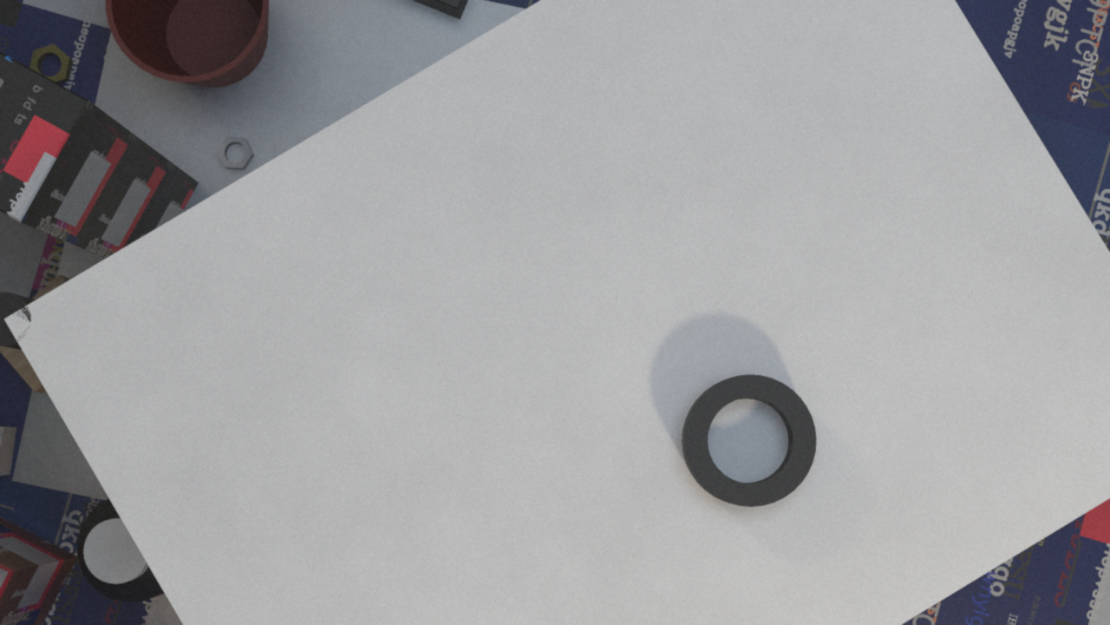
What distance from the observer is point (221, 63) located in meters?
1.231

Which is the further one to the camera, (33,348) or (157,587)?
(157,587)

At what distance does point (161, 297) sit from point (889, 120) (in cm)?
28.8

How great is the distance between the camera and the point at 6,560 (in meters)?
1.095

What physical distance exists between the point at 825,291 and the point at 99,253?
371 millimetres

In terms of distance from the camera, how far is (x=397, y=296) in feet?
2.966

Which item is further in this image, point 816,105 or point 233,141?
point 233,141

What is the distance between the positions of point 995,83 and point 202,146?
1.575ft

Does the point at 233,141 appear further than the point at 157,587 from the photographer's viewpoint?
Yes

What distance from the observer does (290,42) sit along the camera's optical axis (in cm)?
123.6

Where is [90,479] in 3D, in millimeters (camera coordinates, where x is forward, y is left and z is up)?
(1223, 241, -87)

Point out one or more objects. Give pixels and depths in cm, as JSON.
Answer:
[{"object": "nut", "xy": [48, 52], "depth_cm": 122.6}]

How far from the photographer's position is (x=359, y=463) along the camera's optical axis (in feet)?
2.954

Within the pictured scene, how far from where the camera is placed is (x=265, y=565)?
89.8cm

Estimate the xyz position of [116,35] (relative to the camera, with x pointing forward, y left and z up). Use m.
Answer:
(1.142, 0.212, 0.134)

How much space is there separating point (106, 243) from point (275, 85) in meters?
0.171

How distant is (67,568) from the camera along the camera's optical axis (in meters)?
1.206

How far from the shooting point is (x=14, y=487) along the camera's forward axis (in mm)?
1223
